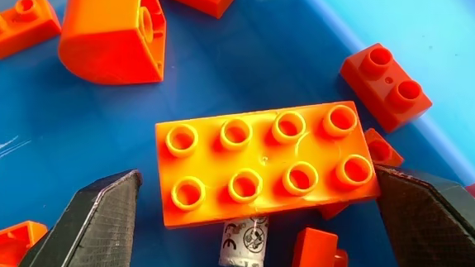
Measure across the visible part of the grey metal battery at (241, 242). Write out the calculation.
Real size: about 1.3 cm
Edges: (222, 240), (265, 245)
Size in the image = sqrt((265 - 222)^2 + (245 - 240)^2) = 43 px
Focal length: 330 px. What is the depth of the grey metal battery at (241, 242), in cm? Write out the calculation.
Depth = focal length * real size / size in the image = 330 * 1.3 / 43 = 10.0 cm
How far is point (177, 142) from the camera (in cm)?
9.2
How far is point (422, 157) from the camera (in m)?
0.112
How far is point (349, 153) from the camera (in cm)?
9.0
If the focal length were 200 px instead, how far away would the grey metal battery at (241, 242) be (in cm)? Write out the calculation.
Depth = focal length * real size / size in the image = 200 * 1.3 / 43 = 6.0 cm
